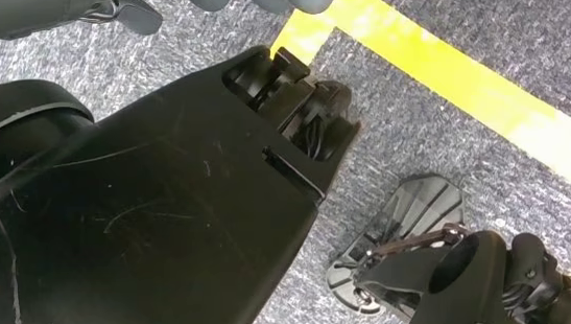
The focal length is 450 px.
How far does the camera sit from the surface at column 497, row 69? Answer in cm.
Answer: 69.0 centimeters
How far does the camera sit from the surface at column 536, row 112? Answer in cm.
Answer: 69.3 centimeters
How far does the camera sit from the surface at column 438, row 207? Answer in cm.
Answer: 71.1 centimeters
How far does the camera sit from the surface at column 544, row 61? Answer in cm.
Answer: 68.5 centimeters
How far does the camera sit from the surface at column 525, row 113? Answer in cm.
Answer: 69.3 centimeters
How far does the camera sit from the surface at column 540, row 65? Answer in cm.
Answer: 68.6 centimeters
